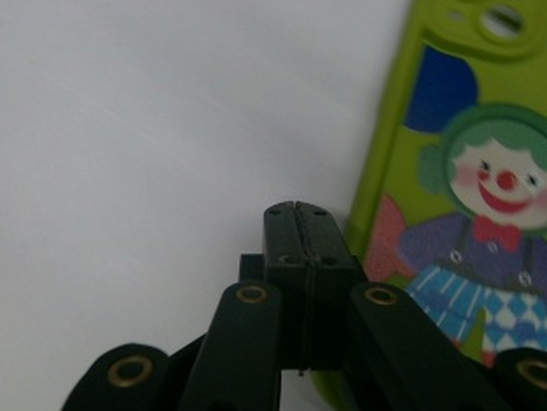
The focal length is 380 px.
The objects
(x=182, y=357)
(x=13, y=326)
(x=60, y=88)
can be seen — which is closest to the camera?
(x=182, y=357)

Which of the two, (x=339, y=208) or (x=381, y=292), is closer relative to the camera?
(x=381, y=292)

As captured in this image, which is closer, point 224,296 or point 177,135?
point 224,296

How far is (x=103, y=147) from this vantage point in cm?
12.3

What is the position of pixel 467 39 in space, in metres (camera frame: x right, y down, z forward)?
(0.062, -0.054, 0.124)

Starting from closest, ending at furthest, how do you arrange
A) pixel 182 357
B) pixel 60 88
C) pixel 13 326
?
pixel 182 357 < pixel 13 326 < pixel 60 88

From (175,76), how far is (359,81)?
0.204 ft

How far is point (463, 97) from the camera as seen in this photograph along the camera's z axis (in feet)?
0.401

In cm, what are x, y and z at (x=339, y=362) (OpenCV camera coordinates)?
(1.3, 3.2, 7.8)

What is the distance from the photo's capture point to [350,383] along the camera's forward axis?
0.073 meters

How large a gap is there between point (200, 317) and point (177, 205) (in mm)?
35

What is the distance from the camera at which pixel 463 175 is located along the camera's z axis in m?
0.117

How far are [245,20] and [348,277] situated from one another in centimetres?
10.3

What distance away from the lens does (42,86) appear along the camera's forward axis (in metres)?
0.129

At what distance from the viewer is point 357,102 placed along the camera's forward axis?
12.5 cm

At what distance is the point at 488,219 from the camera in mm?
114

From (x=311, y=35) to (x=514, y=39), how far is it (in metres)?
0.065

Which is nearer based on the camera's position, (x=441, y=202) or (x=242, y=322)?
(x=242, y=322)

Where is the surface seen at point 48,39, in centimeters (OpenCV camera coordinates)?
(-8.2, -6.1, 13.4)

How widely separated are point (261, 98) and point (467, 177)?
69 mm

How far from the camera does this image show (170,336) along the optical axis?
0.352ft

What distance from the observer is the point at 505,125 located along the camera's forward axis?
119 mm
